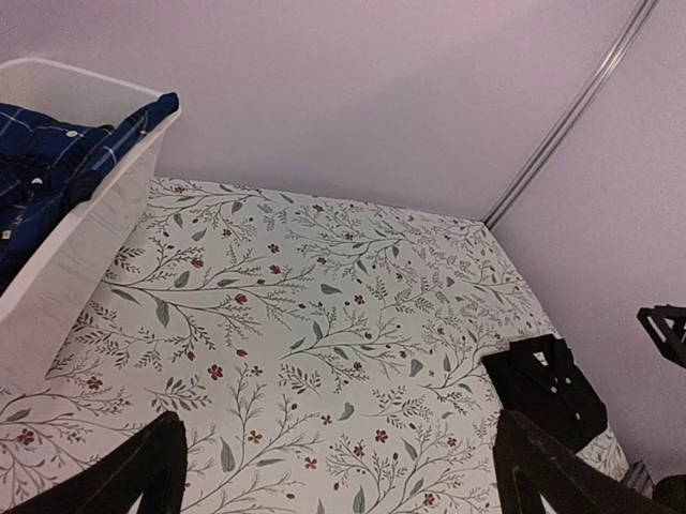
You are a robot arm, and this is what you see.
* **pixel <125, 41> observed depth:** 35.9 centimetres
* **Euclidean pixel <387, 215>–pixel <72, 334>:** 57.6 centimetres
* **real distance pixel <270, 201> to pixel <125, 41>:** 33.6 centimetres
